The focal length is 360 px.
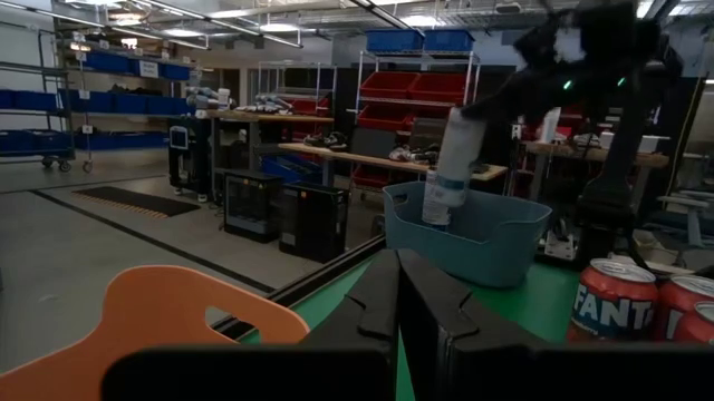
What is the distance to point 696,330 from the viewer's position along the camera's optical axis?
0.908 ft

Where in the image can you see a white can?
[449, 167]

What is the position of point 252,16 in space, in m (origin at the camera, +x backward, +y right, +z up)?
(-4.998, -1.488, 2.624)

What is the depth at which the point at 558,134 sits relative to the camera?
2.622 meters

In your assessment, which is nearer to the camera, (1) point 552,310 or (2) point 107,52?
(1) point 552,310

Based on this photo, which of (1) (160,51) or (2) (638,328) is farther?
(1) (160,51)

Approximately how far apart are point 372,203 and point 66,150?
361.1 cm

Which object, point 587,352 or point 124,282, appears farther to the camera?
point 124,282

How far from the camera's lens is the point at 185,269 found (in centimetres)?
26.8

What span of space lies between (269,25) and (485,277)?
17.796 ft

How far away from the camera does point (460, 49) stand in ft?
11.126

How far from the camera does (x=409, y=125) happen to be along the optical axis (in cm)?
346.2

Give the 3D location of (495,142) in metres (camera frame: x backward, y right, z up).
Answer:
(-3.346, 1.265, 0.579)

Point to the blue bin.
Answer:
(480, 241)

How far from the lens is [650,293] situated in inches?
12.97

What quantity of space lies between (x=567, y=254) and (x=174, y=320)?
0.689 metres

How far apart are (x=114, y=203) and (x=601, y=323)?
4159 mm

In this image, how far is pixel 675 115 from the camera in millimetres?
2858

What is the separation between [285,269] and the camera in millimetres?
2527
